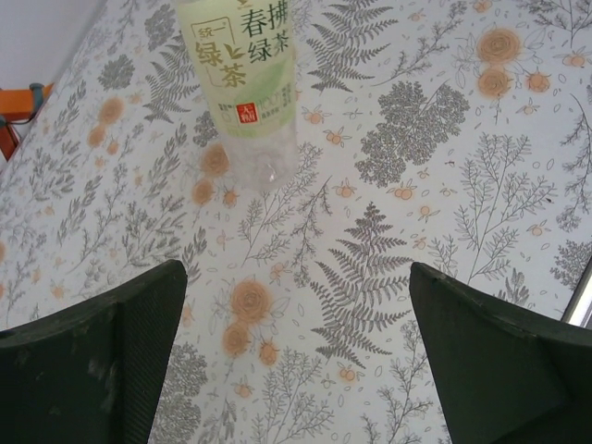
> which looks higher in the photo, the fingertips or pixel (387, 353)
In the photo, the fingertips appear higher than pixel (387, 353).
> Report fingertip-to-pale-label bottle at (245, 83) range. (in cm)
It's 12.6 centimetres.
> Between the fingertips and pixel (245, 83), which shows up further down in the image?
The fingertips are further down in the image.
